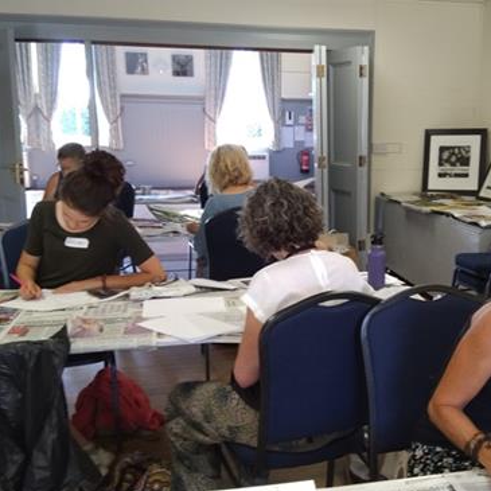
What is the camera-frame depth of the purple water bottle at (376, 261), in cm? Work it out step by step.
Opposite edges: (375, 233), (377, 290)
Real size across the view ≈ 22.5 cm
Size in the image = √((377 − 375)² + (290 − 233)²) = 57 px
Focal length ≈ 640 px
Distance from the camera = focal length × real size / size in the image = 640 × 22.5 / 57 = 252.6 cm
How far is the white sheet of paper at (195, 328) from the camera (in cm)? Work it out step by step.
Opposite edges: (139, 325), (240, 325)
Real size across the view ≈ 32.7 cm
Size in the image = 240 − 139 = 101 px
Distance from the camera = focal length × real size / size in the image = 640 × 32.7 / 101 = 207.2 cm
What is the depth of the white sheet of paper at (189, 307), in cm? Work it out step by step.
Opposite edges: (141, 309), (226, 301)
Real size across the view ≈ 30.0 cm
Size in the image = √((226 − 141)² + (309 − 301)²) = 85 px
Distance from the camera = focal length × real size / size in the image = 640 × 30.0 / 85 = 225.9 cm
